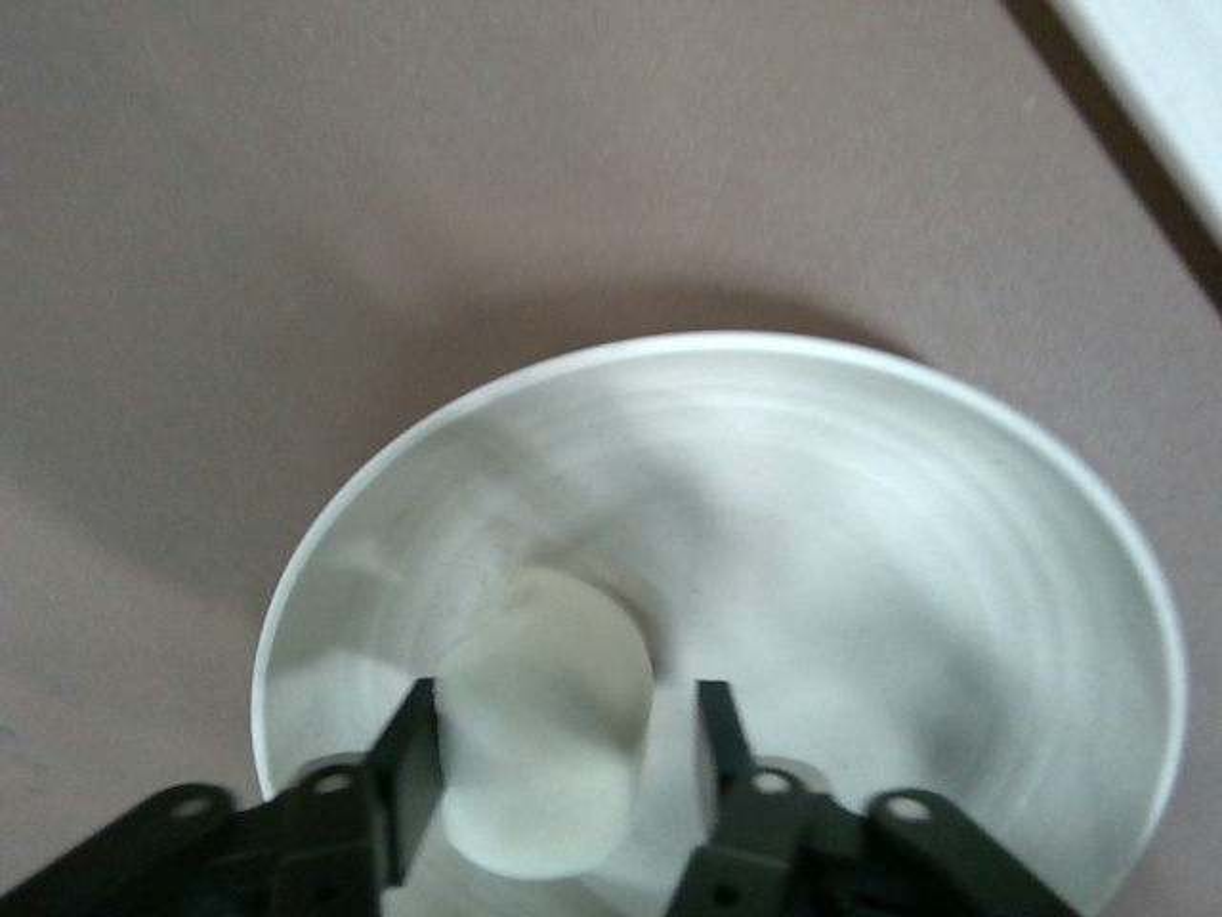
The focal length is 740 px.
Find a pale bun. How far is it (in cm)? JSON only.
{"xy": [545, 738], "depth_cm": 13.7}
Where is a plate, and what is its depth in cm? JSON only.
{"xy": [862, 556], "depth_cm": 16.2}
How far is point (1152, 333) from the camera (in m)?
0.15
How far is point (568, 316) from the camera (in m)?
0.15
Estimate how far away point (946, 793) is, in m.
0.17
